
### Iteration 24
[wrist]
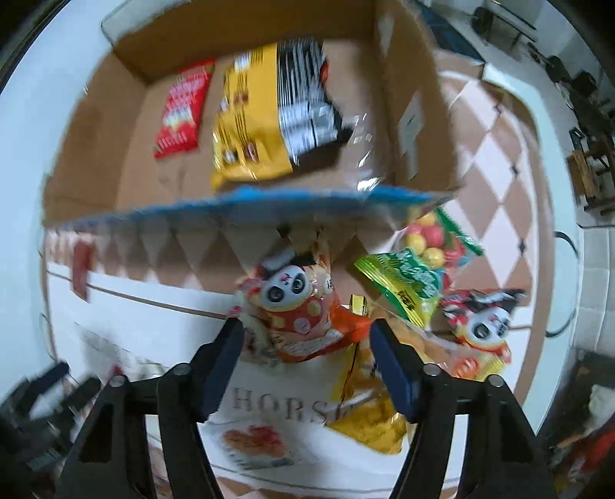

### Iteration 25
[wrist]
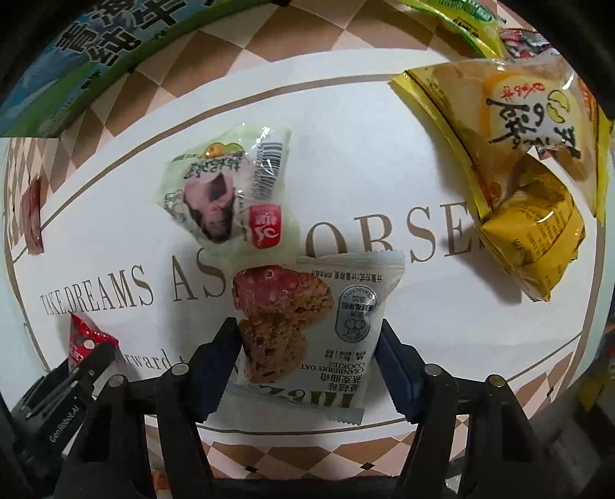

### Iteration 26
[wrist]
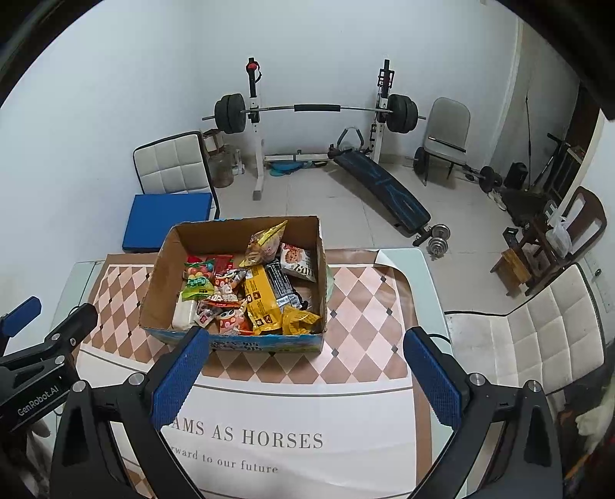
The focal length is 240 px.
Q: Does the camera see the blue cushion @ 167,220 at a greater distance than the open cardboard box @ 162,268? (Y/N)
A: Y
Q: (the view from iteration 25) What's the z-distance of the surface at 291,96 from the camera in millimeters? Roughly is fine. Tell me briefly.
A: 111 millimetres, roughly.
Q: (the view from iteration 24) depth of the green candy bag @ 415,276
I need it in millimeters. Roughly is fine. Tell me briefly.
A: About 164 millimetres.
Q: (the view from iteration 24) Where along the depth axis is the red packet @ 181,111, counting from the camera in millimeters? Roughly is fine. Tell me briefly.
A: 197 millimetres from the camera.
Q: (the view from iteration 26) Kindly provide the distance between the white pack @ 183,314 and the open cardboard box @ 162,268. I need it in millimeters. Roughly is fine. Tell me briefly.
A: Around 104 millimetres.
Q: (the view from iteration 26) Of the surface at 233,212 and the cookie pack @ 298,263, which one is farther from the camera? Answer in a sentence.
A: The surface at 233,212 lies farther out.
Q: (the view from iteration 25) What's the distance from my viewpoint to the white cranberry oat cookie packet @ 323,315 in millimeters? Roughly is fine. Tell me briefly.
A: Close to 110 millimetres.
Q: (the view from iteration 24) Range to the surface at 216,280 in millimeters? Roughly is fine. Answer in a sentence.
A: I'd estimate 191 millimetres.
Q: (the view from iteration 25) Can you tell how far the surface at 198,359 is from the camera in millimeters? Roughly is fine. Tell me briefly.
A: Maybe 82 millimetres.
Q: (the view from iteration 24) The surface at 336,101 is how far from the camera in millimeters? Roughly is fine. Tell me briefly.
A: 183 millimetres or so.
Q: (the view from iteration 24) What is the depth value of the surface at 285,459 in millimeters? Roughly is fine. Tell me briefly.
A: Close to 170 millimetres.
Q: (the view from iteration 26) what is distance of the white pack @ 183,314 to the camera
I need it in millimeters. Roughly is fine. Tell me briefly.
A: 409 millimetres.
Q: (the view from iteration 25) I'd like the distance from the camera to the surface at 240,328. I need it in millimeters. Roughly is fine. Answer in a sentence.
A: Its depth is about 115 millimetres.
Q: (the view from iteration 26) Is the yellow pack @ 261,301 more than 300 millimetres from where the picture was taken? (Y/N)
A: Y
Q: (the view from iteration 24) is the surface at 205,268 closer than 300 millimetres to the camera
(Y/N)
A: Y
